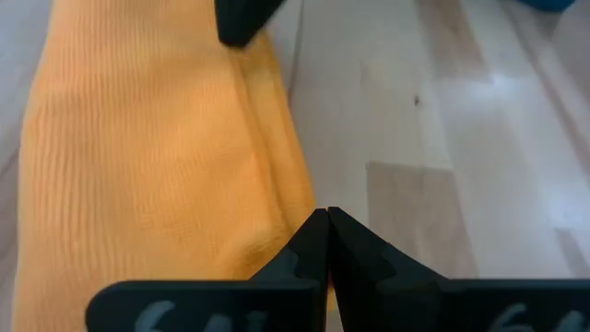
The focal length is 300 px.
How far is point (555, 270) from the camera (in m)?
0.131
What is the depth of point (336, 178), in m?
0.147
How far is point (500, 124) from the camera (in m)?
0.178
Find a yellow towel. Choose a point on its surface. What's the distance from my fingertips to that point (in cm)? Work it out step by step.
Where the fingertips would meet: at (325, 221), depth ≈ 11.0 cm
Yellow towel: at (164, 194), depth ≈ 12.6 cm
Forward = object depth - fingertip depth = 12.6 - 11.0 = 1.6 cm
Right of the fingertips ≈ -6.6 cm
Down from the fingertips ≈ -0.9 cm
Distance = √(forward² + right² + down²) = √(1.6² + (-6.6)² + (-0.9)²) = 6.9 cm
